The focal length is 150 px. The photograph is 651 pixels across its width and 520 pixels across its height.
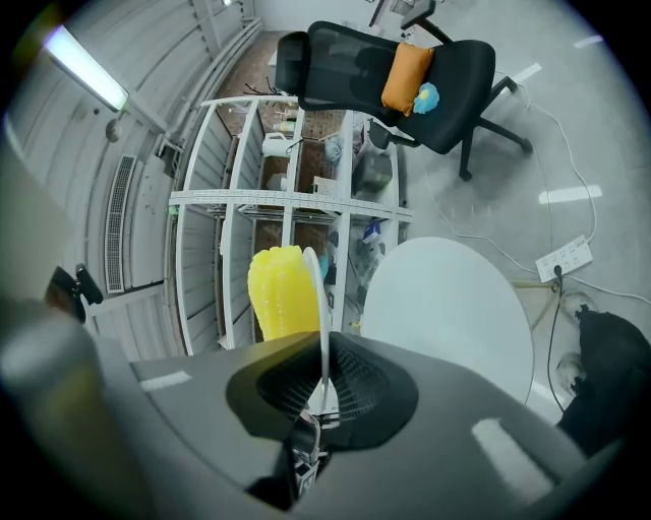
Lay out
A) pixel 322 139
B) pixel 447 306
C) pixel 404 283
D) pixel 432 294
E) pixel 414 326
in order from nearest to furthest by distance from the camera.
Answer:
pixel 447 306 < pixel 432 294 < pixel 414 326 < pixel 404 283 < pixel 322 139

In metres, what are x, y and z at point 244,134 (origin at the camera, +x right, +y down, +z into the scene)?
(-0.647, -0.963, 0.918)

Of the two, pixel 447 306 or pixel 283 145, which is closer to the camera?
pixel 447 306

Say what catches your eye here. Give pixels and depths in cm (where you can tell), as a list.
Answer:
- corn (278,296)
- table (454,304): 20.8 cm
- plate (321,314)

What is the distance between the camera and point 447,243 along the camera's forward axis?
0.226 m

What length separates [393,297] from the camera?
15.43 inches

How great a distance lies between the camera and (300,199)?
3.342 feet

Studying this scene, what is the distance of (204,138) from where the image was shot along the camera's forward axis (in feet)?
2.971

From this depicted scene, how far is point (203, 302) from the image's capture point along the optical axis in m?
1.246

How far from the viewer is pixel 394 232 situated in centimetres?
115.1

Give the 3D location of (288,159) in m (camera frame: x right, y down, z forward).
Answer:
(-0.460, -1.146, 1.589)

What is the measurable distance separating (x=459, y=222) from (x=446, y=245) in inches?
30.64

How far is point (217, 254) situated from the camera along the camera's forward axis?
57.63 inches

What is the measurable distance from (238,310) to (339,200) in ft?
4.011

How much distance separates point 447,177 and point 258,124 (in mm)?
1681

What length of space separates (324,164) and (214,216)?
4.531 feet

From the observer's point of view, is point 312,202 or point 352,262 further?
point 352,262

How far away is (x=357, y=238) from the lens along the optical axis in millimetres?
1669
